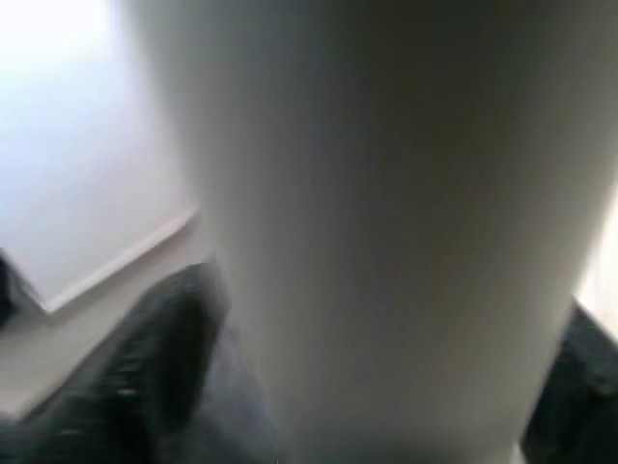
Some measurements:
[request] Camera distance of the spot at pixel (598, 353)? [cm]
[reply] 6.1
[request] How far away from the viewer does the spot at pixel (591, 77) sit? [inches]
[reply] 1.5
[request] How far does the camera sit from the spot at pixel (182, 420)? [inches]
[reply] 2.9
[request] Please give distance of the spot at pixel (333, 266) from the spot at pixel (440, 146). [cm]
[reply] 1.8
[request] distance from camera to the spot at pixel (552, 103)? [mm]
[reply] 39
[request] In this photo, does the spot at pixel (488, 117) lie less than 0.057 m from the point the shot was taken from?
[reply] Yes
